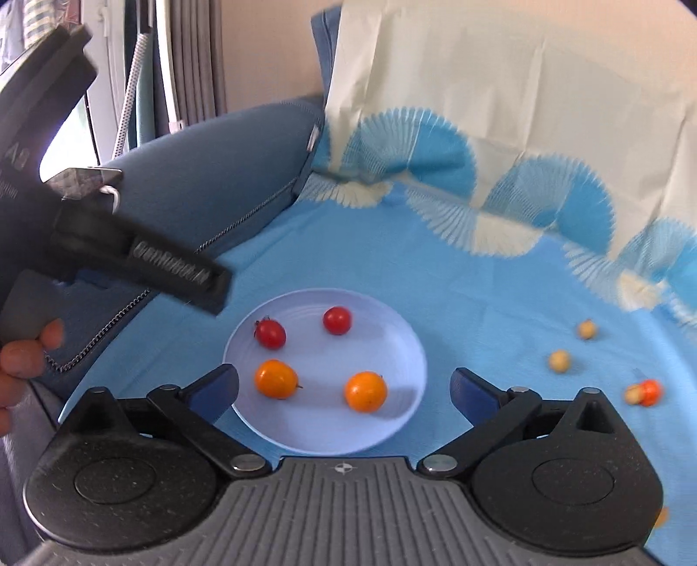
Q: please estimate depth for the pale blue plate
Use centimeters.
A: 27.6 centimeters.
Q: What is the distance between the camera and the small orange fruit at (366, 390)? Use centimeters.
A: 26.4 centimeters.
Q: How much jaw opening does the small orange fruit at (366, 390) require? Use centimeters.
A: 3.7 centimeters.
